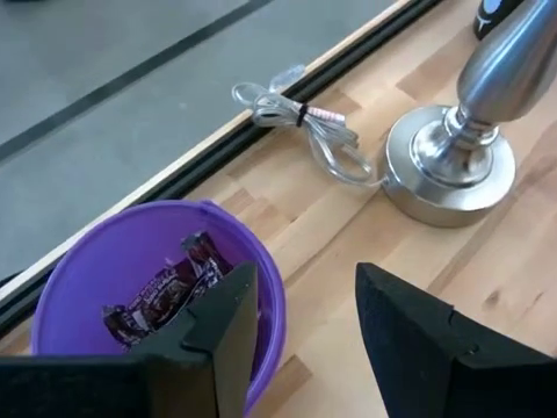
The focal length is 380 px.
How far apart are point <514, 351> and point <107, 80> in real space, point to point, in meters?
1.816 meters
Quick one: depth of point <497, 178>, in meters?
0.355 meters
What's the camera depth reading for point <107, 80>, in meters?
1.600 meters
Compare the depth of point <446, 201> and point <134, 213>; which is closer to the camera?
point <134, 213>
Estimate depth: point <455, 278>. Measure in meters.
0.347 meters
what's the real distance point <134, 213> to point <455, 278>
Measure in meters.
0.285 meters
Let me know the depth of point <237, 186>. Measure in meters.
0.391 meters
